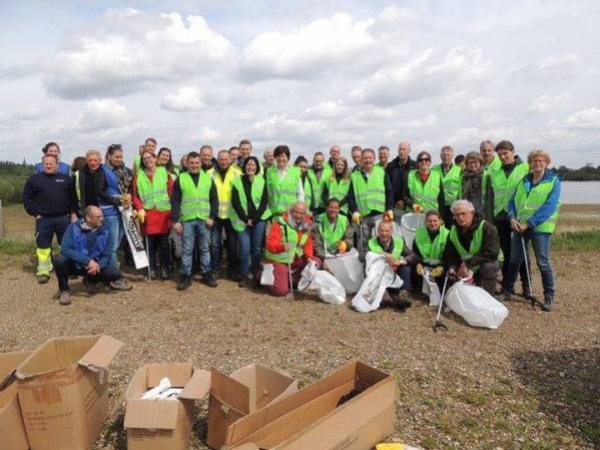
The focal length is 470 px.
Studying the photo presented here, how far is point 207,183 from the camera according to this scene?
758cm

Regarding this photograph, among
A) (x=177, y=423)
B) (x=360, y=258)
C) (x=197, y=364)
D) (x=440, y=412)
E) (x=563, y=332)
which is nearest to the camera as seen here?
(x=177, y=423)

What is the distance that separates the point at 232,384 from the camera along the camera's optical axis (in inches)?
131

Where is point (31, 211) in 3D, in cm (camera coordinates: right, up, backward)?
(-440, 21, -764)

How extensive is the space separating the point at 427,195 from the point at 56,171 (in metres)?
6.18

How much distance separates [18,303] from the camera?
7015mm

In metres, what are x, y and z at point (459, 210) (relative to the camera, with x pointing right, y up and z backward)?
(2.19, 0.19, -6.39)

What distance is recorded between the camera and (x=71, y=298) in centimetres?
712

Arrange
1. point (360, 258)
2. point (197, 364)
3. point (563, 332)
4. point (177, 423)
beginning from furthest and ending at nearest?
point (360, 258)
point (563, 332)
point (197, 364)
point (177, 423)

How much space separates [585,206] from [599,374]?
93.9 ft

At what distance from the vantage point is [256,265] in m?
8.03

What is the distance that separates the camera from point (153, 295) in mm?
7361

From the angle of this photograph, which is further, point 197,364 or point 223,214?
point 223,214

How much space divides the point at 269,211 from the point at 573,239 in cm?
878

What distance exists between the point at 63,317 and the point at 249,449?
15.4ft

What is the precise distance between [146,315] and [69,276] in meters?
1.68

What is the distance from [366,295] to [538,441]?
128 inches

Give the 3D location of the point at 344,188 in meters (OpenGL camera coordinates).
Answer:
(0.79, 0.65, -8.36)

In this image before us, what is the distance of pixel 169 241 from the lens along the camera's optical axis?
28.4ft

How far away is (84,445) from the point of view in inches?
132

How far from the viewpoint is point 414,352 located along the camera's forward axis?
518cm

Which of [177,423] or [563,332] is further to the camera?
[563,332]
